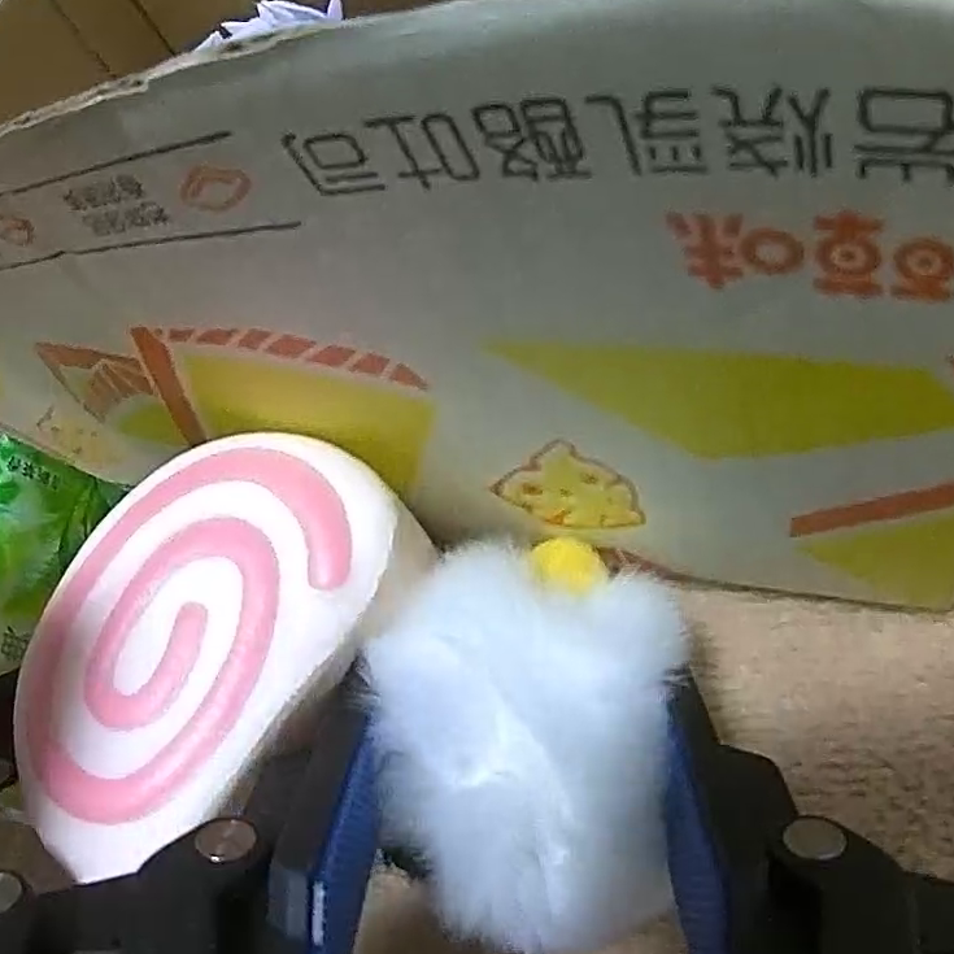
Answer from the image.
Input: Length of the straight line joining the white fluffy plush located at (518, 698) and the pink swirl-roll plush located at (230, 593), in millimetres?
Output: 44 mm
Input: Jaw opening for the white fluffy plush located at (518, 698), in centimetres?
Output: 4 cm
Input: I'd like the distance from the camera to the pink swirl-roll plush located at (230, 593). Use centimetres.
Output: 11 cm
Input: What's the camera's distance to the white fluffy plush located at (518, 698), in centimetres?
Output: 9 cm
